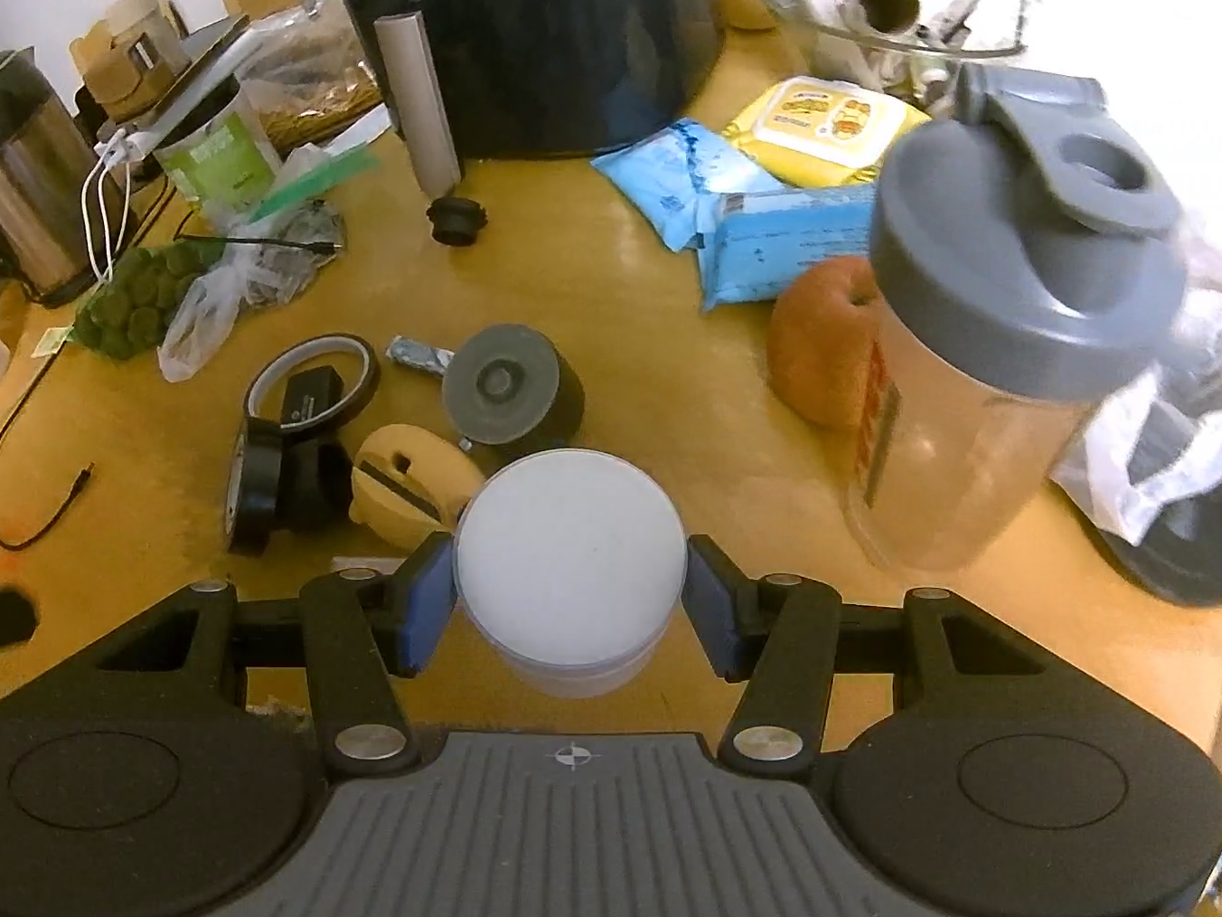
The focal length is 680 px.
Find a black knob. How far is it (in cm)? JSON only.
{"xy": [455, 222], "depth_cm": 41.6}
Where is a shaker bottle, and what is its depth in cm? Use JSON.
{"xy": [988, 337], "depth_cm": 12.5}
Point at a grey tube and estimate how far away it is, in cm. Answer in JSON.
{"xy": [423, 102], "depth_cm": 38.3}
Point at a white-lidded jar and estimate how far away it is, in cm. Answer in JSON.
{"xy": [572, 554], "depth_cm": 12.4}
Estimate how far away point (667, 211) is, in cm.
39.1
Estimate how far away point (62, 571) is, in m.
0.351
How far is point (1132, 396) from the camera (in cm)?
20.0
